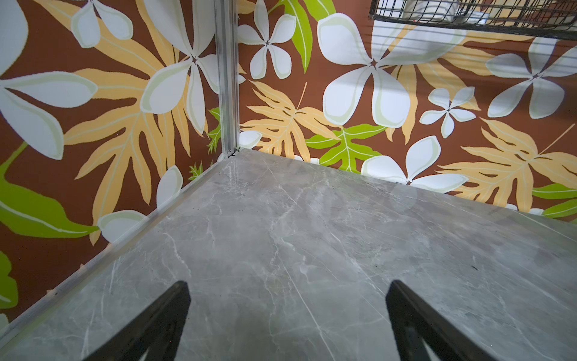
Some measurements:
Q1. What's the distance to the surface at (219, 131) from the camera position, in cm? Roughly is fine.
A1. Approx. 53 cm.

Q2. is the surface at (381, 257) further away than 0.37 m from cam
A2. Nope.

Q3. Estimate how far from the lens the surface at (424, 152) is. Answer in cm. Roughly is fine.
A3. Approx. 46 cm.

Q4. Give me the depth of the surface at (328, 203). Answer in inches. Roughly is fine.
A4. Approx. 15 in.

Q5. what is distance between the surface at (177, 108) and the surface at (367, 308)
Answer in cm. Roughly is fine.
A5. Approx. 42 cm.

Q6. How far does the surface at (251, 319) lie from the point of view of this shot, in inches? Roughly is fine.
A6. Approx. 8 in.

